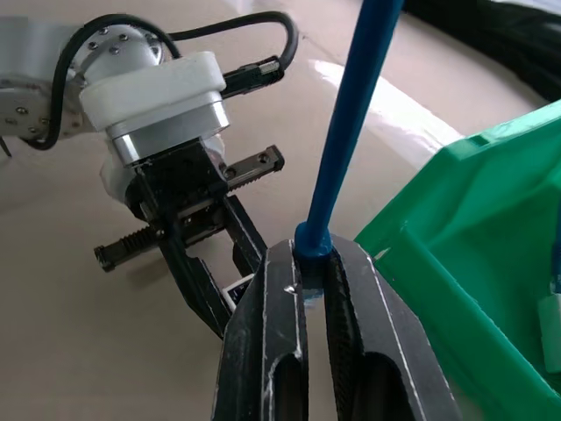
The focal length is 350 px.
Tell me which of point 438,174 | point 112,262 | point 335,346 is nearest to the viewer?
point 335,346

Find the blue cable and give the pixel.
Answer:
(347, 123)

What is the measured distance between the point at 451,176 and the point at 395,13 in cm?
11.7

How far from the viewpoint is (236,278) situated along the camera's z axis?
202 mm

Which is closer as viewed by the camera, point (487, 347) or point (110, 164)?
point (487, 347)

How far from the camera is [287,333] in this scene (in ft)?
0.199

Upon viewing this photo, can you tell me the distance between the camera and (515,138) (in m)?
0.151

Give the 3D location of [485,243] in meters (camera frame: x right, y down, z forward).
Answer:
(0.134, 0.021, 0.220)

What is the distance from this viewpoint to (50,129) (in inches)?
7.87

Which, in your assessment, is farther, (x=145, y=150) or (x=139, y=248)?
(x=139, y=248)

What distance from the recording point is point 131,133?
13.2 centimetres

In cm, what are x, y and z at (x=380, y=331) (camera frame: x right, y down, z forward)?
(1.9, 2.1, 6.1)

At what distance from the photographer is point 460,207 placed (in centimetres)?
18.8

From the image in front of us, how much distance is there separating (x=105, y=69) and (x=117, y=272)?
0.112 meters

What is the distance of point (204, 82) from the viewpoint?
13.1cm

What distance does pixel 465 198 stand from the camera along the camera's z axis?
17.9 centimetres

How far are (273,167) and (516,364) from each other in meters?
0.141
